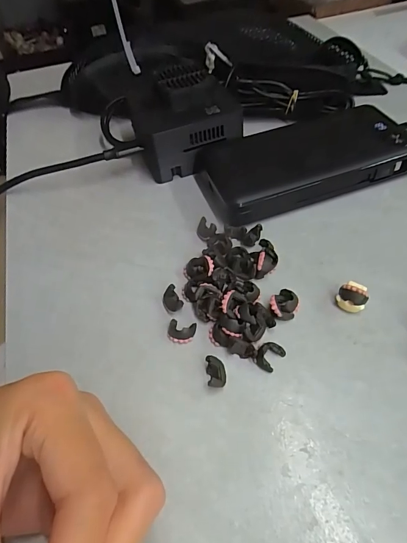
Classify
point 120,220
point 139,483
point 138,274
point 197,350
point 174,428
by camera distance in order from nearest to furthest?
point 139,483 < point 174,428 < point 197,350 < point 138,274 < point 120,220

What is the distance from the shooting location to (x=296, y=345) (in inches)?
8.00

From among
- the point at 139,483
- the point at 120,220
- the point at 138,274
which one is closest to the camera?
the point at 139,483

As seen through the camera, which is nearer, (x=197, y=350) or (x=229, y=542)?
(x=229, y=542)

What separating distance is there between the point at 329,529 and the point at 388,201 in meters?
0.213

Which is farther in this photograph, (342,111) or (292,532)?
(342,111)

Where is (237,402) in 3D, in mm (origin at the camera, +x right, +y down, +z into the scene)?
(17, 66, 187)

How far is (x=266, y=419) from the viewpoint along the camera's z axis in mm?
181

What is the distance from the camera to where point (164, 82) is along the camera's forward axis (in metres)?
0.283

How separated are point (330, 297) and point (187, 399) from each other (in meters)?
0.102

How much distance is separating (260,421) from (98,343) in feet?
0.326

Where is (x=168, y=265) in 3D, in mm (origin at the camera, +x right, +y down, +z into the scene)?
(-23, -4, 246)

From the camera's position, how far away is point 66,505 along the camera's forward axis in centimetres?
10.8

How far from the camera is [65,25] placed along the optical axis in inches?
79.14

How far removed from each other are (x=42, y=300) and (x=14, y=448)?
121mm

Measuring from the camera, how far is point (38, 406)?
0.419 feet

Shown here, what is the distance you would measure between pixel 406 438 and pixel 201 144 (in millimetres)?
230

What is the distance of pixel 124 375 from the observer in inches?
7.90

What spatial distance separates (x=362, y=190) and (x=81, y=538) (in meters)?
0.265

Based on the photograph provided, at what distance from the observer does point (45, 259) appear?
25.2cm

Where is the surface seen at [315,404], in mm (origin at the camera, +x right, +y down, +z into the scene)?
(56, 66, 183)

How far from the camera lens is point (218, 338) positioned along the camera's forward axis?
0.672 feet

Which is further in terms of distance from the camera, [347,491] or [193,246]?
[193,246]
